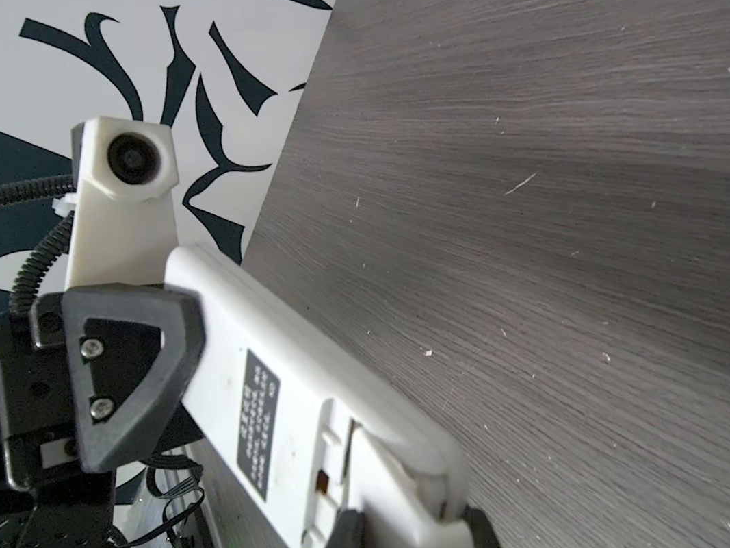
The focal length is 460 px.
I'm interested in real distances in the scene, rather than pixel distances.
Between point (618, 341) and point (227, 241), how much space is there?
597mm

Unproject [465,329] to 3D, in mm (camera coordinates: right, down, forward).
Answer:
(63, 32, 280)

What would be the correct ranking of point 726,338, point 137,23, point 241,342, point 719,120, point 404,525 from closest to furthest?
point 404,525, point 241,342, point 726,338, point 719,120, point 137,23

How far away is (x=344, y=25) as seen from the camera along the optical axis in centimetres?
57.9

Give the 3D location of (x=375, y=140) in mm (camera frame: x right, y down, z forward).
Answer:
(12, -118, 437)

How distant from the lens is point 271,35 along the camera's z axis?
0.67 metres

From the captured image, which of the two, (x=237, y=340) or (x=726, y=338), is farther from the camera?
(x=726, y=338)

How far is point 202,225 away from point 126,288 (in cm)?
52.6

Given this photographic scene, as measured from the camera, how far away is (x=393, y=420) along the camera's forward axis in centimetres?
9.6

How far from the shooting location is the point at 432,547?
76 mm

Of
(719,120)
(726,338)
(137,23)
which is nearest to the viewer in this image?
(726,338)

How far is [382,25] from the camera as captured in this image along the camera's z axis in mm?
494

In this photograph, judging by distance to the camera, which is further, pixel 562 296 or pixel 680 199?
pixel 562 296

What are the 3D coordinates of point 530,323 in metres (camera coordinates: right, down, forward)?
(0.091, 0.026, 0.242)

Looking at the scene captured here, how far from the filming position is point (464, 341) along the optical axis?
279mm

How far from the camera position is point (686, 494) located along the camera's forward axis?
0.16 m

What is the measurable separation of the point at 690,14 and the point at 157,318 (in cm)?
27.1

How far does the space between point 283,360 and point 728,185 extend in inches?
7.55

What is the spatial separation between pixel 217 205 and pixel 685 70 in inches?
23.68

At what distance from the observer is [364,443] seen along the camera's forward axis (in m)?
0.09

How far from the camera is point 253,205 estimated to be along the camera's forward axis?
0.71 metres

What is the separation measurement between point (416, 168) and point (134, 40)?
441mm

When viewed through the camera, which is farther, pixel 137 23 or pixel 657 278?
pixel 137 23
